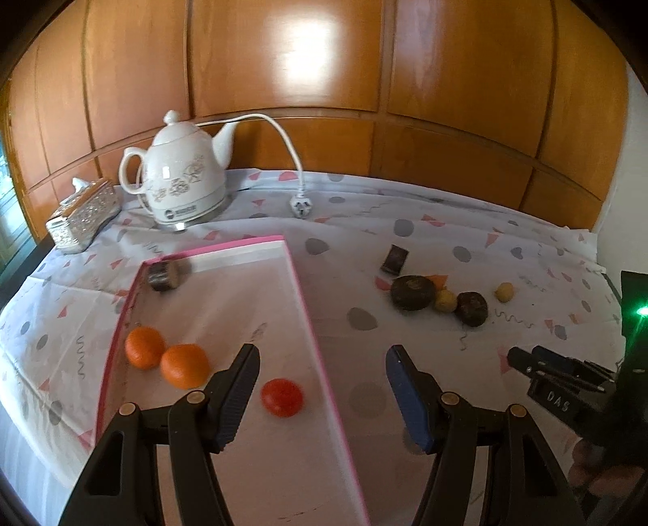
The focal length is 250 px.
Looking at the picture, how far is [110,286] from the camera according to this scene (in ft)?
0.85

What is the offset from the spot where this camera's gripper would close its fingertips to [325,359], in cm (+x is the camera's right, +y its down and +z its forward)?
(0.3, 3.0, 7.2)

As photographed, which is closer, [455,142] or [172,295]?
[172,295]

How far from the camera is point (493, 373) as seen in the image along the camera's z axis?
19.1 centimetres

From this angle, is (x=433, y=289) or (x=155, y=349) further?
(x=433, y=289)

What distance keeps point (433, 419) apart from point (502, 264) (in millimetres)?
372

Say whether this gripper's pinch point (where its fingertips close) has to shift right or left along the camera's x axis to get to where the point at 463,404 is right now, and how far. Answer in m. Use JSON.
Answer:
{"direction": "right", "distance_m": 0.049}

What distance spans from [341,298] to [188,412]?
201mm

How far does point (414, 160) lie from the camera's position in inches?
16.89

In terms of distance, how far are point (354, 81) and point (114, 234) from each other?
1.759 feet

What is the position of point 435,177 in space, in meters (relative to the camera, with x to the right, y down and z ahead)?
(0.235, -0.216, 0.445)

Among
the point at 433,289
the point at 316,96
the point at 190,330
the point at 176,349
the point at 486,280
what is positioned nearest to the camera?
the point at 176,349

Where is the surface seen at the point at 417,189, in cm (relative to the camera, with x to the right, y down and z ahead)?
(19.1, -18.3, 44.7)

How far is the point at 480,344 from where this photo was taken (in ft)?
0.72

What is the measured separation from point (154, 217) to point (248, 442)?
1.293 ft

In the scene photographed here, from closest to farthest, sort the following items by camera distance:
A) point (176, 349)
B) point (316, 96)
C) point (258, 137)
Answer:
point (176, 349) < point (316, 96) < point (258, 137)

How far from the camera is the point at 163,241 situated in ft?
1.04

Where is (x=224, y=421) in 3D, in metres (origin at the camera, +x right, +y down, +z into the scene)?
(-0.031, 0.045, 0.067)

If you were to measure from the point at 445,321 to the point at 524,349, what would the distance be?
4.53 inches

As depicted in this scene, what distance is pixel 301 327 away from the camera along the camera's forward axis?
22.3cm

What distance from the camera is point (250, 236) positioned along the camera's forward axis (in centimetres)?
32.8

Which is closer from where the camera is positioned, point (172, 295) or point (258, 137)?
point (172, 295)

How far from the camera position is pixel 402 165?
0.44 m

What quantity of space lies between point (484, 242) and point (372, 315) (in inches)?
10.31

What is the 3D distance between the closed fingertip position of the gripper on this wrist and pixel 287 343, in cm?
8.8

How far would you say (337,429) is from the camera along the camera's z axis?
5.66 inches

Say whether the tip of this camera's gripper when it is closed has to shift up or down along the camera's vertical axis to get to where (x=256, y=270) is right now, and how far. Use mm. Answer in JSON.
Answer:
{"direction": "up", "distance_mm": 48}
